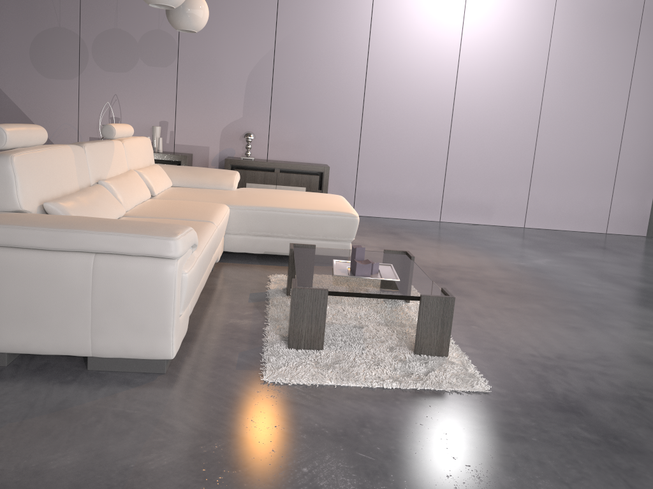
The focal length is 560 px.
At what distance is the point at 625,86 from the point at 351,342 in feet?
17.8

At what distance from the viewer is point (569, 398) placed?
7.18ft

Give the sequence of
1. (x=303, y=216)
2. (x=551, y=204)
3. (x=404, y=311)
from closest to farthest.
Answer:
(x=404, y=311) → (x=303, y=216) → (x=551, y=204)

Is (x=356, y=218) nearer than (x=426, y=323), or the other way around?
(x=426, y=323)

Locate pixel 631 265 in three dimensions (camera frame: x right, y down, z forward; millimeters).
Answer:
(2629, 424, 4866)

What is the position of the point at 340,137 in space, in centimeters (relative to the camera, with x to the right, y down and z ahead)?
(16, -86, 619)

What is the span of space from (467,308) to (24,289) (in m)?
2.27

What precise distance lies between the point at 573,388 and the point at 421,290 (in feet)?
2.37

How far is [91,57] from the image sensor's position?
5.86m

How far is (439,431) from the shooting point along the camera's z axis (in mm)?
1860

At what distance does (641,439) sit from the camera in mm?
1924

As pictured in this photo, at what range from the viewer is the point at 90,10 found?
19.0 ft

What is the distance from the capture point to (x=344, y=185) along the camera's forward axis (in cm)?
628

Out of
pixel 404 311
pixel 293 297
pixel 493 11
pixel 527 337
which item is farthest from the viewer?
pixel 493 11

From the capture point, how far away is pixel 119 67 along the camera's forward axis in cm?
589

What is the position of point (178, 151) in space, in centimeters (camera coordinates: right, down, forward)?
(-159, -70, 608)

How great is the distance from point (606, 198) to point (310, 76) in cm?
369

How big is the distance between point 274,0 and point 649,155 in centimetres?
458

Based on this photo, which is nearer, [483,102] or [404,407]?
[404,407]

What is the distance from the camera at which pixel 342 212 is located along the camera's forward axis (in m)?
3.87

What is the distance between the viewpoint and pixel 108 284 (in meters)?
2.00

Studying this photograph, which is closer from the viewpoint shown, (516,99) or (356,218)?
(356,218)

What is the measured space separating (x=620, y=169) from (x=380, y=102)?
2906 millimetres
